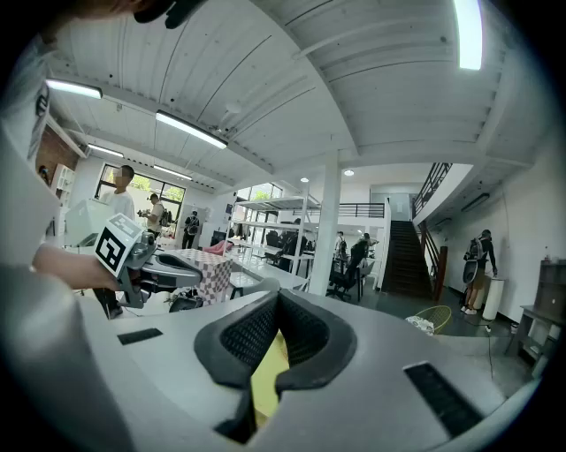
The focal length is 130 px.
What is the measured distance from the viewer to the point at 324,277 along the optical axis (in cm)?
183.9

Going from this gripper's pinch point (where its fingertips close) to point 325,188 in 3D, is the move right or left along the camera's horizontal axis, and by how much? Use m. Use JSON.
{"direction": "right", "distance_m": 0.710}

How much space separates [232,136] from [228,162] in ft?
3.72

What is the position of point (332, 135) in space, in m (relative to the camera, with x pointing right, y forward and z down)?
(0.762, 1.765, -1.349)

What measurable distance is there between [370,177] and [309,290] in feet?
23.24

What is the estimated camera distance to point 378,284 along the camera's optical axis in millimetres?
2736

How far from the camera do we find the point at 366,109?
1.15 m

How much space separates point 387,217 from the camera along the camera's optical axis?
2.93 metres

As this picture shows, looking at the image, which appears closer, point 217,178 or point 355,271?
point 355,271

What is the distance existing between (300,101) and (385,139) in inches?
52.78

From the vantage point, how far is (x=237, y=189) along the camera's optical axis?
432.4 centimetres

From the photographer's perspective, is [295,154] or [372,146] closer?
[372,146]

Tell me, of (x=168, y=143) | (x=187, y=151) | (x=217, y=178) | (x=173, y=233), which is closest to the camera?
(x=168, y=143)

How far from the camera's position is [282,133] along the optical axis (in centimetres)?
193.0

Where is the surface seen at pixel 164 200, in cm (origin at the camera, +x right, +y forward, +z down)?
(-463.7, 425.7, -89.4)

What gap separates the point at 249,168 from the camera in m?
3.29

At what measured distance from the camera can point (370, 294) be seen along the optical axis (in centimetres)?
241.1

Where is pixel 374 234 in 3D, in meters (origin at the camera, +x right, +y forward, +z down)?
(4.734, 6.069, 0.566)

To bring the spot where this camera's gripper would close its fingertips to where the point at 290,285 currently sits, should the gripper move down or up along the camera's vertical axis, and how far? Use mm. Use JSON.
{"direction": "down", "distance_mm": 760}

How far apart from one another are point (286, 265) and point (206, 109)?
3539 millimetres

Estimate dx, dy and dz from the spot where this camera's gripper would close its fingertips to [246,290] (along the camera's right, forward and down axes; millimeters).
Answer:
(-395, 1270, 704)

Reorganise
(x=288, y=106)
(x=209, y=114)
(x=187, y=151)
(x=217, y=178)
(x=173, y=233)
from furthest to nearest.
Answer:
(x=173, y=233) > (x=217, y=178) > (x=187, y=151) > (x=209, y=114) > (x=288, y=106)

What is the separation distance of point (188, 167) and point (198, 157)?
0.59m

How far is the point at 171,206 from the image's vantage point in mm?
4455

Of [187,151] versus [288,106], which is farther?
[187,151]

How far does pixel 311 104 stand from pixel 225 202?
5467 mm

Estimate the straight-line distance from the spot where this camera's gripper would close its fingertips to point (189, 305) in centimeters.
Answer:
208.3
